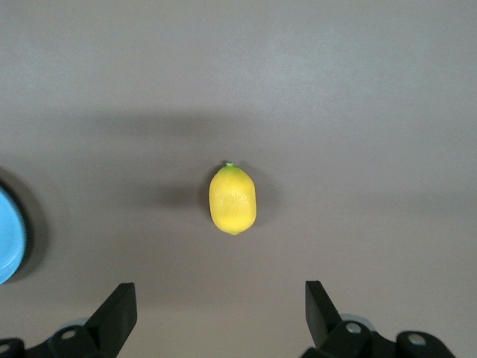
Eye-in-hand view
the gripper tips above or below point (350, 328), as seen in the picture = above
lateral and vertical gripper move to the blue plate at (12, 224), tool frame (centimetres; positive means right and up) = [-31.0, -3.0]
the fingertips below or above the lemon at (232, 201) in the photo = below
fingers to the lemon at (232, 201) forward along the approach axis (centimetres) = 18.5
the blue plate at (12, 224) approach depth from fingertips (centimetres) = 24.2
